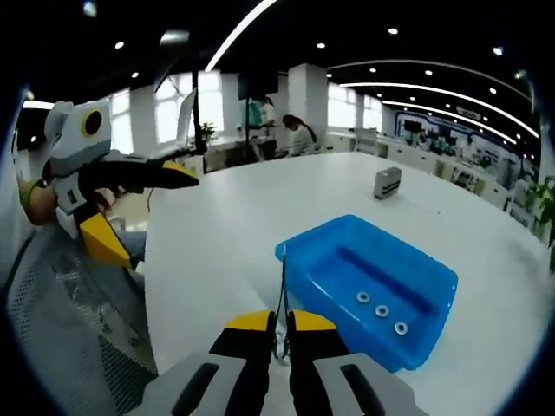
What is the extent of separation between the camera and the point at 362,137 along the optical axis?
98.79 inches

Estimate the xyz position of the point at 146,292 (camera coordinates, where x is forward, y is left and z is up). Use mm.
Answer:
(180, 173, -92)

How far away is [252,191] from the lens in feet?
1.489

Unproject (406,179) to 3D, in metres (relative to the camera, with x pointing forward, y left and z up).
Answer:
(0.568, -0.484, 0.162)

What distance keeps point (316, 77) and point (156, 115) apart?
11.863 feet

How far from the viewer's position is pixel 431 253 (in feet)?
0.717

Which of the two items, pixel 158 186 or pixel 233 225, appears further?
pixel 233 225

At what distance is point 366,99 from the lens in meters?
4.646

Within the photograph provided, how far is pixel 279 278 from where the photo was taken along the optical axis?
210 millimetres

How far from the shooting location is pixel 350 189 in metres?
0.456

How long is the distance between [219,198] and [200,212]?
75 millimetres

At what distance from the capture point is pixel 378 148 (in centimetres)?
239.7

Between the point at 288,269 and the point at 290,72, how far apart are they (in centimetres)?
473.0

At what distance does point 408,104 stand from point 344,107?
2421mm

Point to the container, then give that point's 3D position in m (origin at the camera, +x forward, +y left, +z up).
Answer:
[373,282], at (0.186, -0.109, -0.071)

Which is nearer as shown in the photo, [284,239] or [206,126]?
[284,239]

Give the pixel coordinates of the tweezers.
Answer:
(283, 291)

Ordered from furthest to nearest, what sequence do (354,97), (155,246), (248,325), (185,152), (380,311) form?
(354,97) > (185,152) > (155,246) > (380,311) > (248,325)

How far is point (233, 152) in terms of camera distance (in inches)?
101.77
